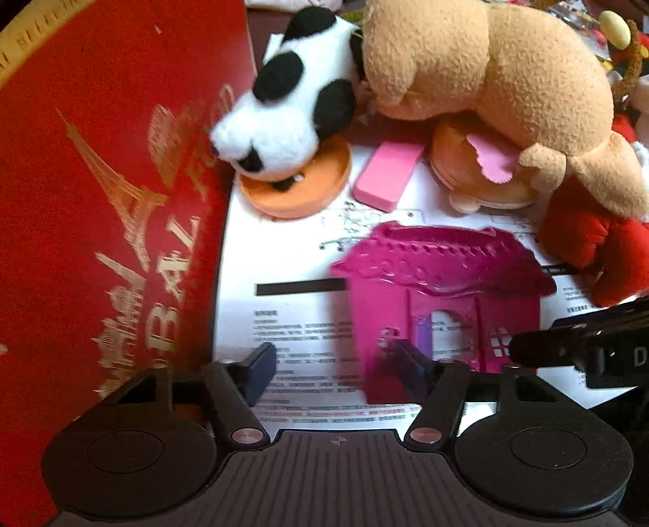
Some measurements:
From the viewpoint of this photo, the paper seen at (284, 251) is 0.217 m away.
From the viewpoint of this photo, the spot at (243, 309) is 0.204 m away.
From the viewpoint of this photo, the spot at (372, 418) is 0.169 m away.
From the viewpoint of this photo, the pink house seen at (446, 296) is 0.172 m away.
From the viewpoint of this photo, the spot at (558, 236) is 0.183 m away.
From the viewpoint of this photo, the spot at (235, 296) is 0.208 m away.
